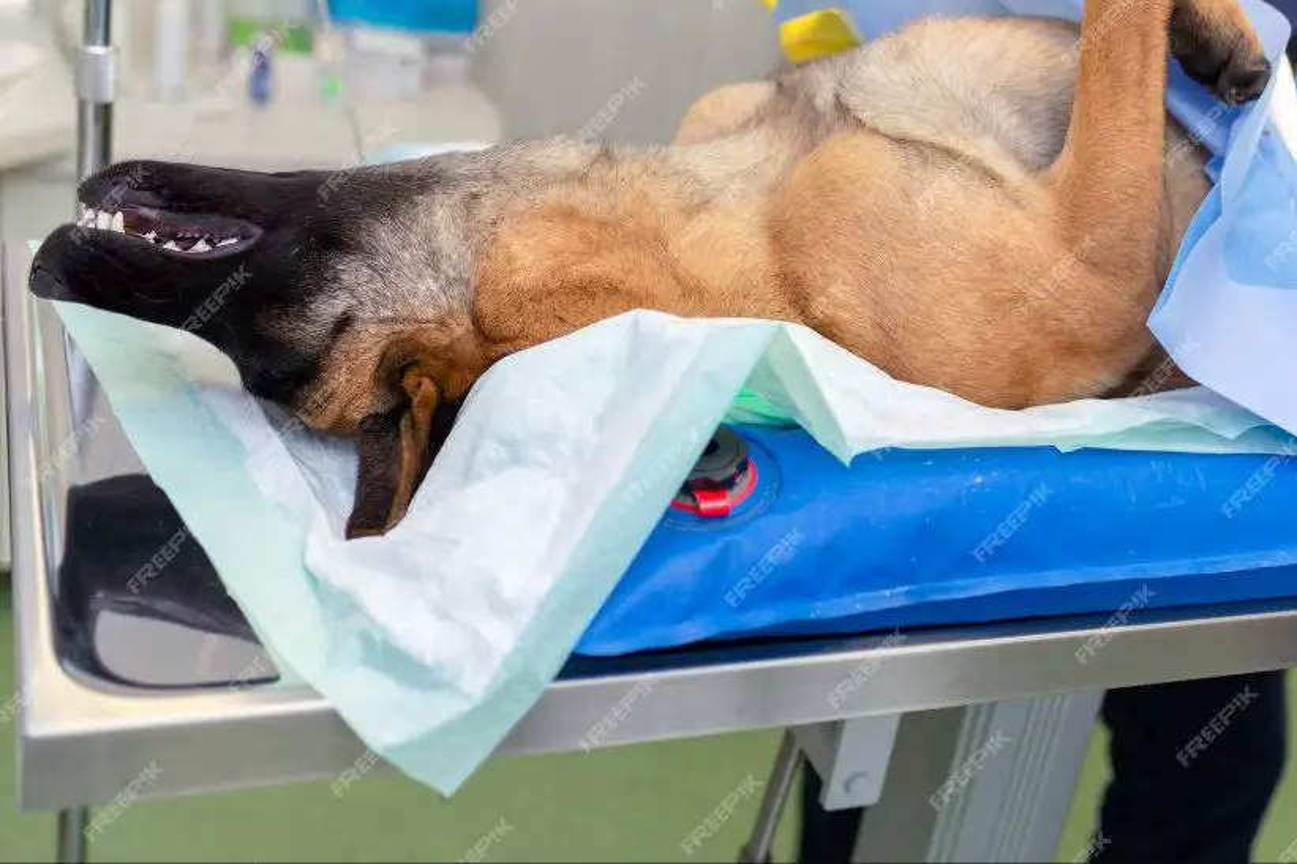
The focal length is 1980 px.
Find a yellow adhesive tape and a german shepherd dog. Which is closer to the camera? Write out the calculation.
Yellow adhesive tape: at (806, 26), depth ≈ 146.3 cm
German shepherd dog: at (719, 218), depth ≈ 119.5 cm
Compare the depths: 119.5 < 146.3
Answer: german shepherd dog
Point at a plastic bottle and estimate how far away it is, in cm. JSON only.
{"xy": [174, 32], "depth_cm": 204.4}
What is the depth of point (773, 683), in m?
0.998
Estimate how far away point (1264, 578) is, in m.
1.097
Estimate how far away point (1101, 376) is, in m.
1.216
